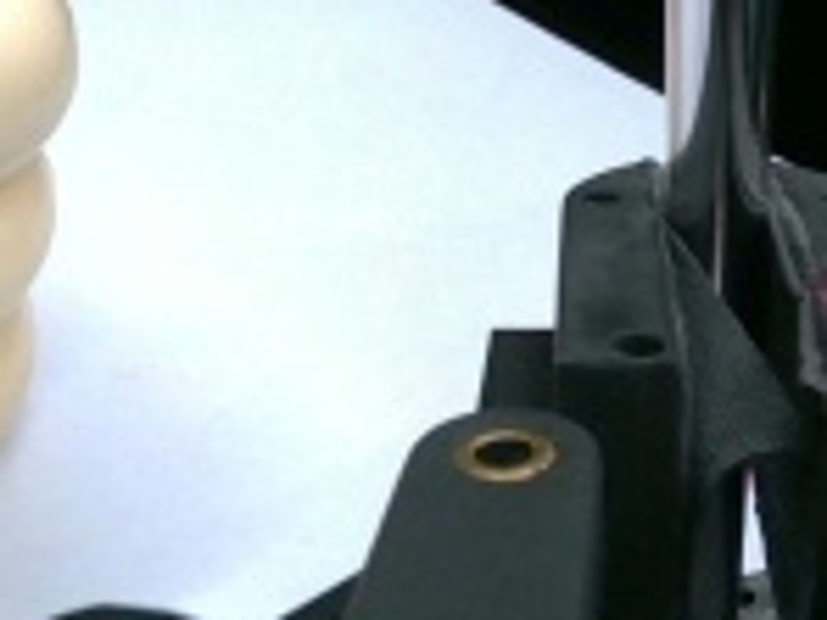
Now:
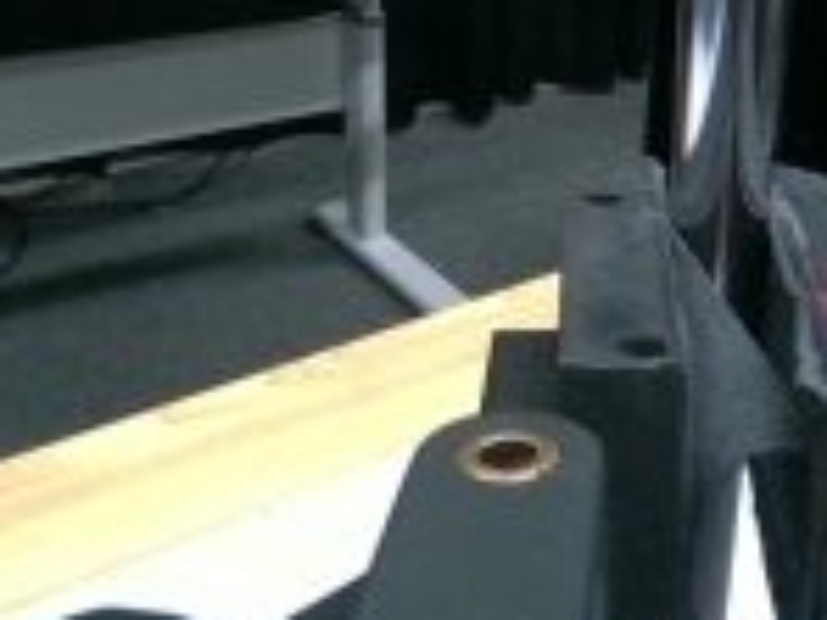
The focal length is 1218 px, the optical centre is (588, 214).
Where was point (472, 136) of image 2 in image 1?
out of view
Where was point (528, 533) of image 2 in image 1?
on the gripper
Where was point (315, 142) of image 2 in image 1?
out of view
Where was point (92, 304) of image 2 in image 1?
out of view
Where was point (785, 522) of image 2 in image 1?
on the gripper
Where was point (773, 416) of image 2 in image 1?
on the gripper
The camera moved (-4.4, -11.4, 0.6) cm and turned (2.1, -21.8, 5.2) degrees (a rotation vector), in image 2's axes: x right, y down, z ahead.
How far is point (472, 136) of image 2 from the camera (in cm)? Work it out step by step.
In image 1: out of view, so can't triangulate
Depth by eye ≈ 246.1 cm
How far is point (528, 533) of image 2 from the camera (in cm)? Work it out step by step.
In image 1: it moves with the camera, so can't triangulate
Depth by eye ≈ 6.5 cm
